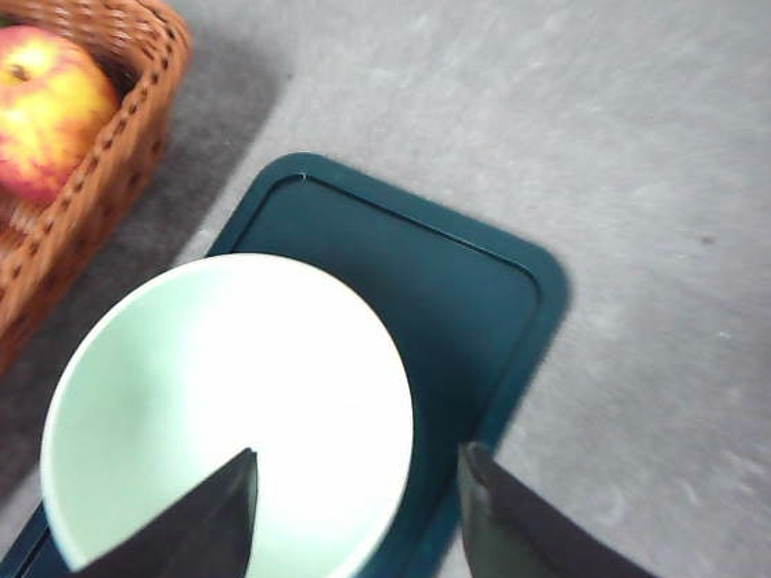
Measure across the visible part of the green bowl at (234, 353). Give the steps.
Actual size ≈ 13.1 cm
Edges: (69, 363), (396, 506)
Size in pixels = √((396 − 69)² + (506 − 363)²) = 357 px
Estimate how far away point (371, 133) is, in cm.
32.2
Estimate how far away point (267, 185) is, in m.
0.31
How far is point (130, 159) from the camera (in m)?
0.30
